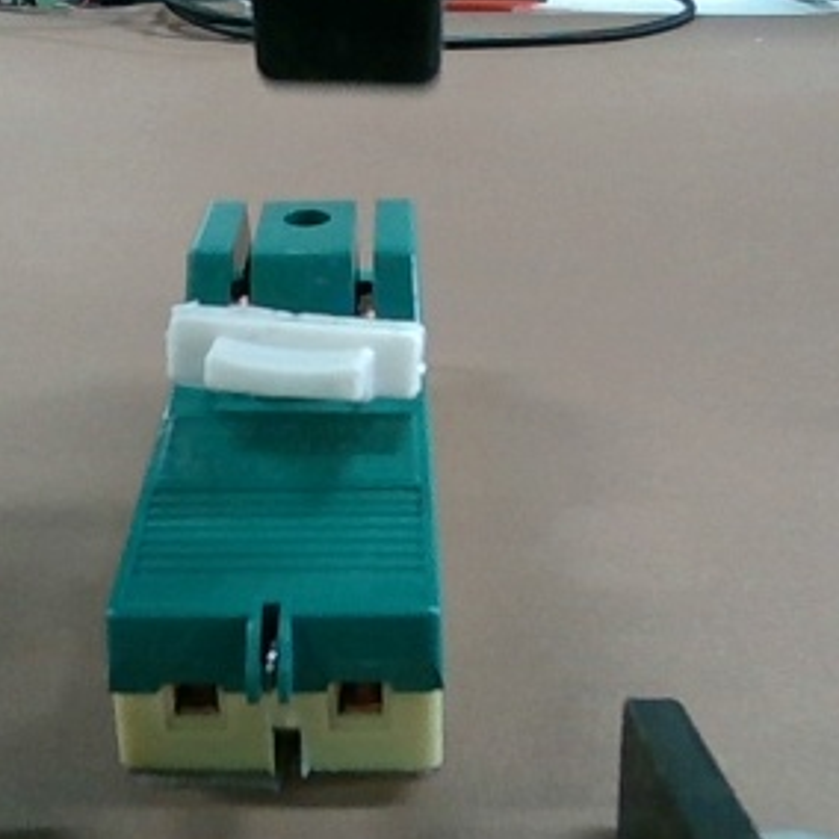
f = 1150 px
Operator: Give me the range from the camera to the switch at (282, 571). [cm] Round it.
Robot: Maybe 15 cm.
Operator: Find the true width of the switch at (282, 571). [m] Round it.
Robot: It's about 0.04 m across.
